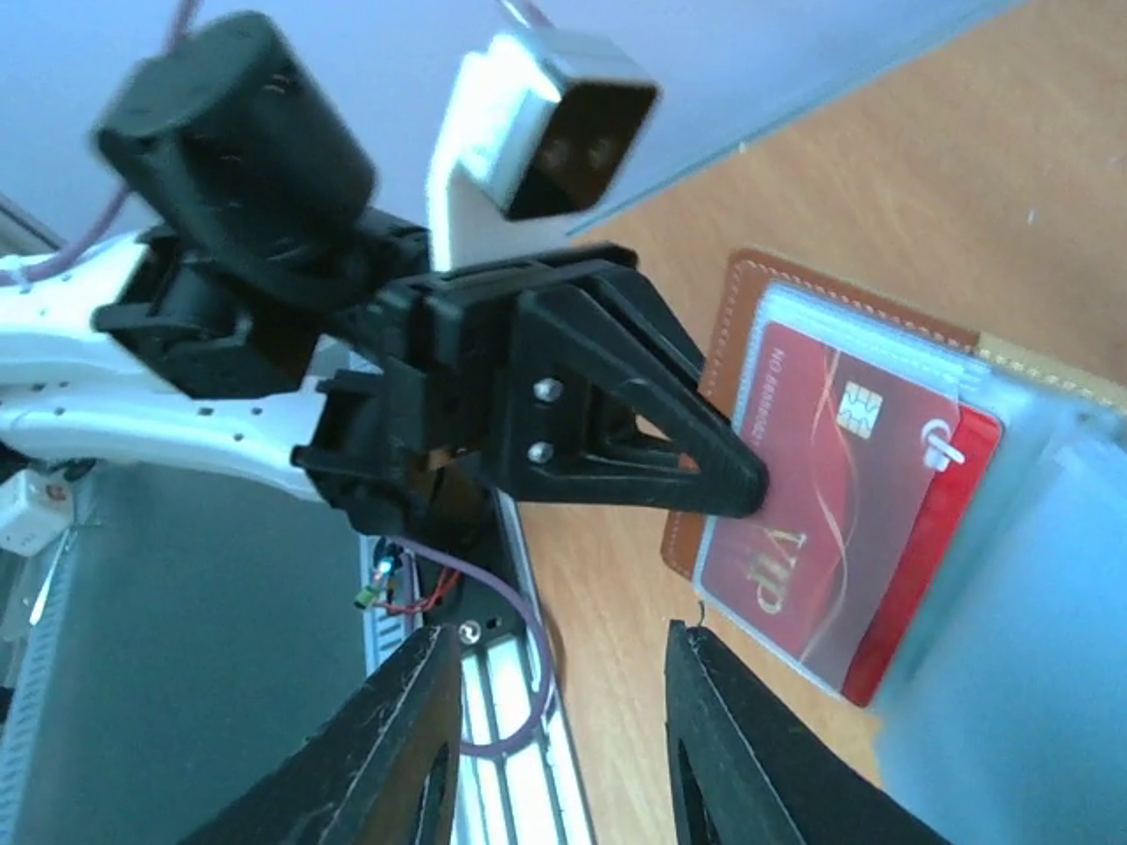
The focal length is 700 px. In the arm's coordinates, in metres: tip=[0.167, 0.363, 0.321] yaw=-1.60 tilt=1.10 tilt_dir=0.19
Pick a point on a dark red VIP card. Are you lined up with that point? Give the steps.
Dark red VIP card: at (854, 440)
Where the gripper would land, going straight down: (817, 828)
Error right in the picture ≈ 0.046 m
Error up in the picture ≈ 0.054 m
Picture right, in the arm's axes = (cos(yaw), sin(yaw)) = (cos(-1.60), sin(-1.60)) = (-0.029, -1.000)
Picture up, in the arm's axes = (-sin(yaw), cos(yaw)) = (1.000, -0.029)
Move = error right × picture right + error up × picture up = 0.046 × (-0.029, -1.000) + 0.054 × (1.000, -0.029) = (0.053, -0.048) m
Goal = tip + move = (0.167, 0.363) + (0.053, -0.048) = (0.220, 0.315) m
Length of the move = √(0.053² + (-0.048)²) = 0.072 m
Lined up (within 0.02 m)? 0.072 ≥ 0.02, so no
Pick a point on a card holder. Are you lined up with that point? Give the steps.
Card holder: at (898, 423)
Where the gripper would land, going straight down: (817, 828)
Error right in the picture ≈ 0.055 m
Error up in the picture ≈ 0.052 m
Picture right, in the arm's axes = (cos(yaw), sin(yaw)) = (cos(-1.60), sin(-1.60)) = (-0.029, -1.000)
Picture up, in the arm's axes = (-sin(yaw), cos(yaw)) = (1.000, -0.029)
Move = error right × picture right + error up × picture up = 0.055 × (-0.029, -1.000) + 0.052 × (1.000, -0.029) = (0.050, -0.057) m
Goal = tip + move = (0.167, 0.363) + (0.050, -0.057) = (0.217, 0.306) m
Length of the move = √(0.050² + (-0.057)²) = 0.076 m
Lined up (within 0.02 m)? 0.076 ≥ 0.02, so no
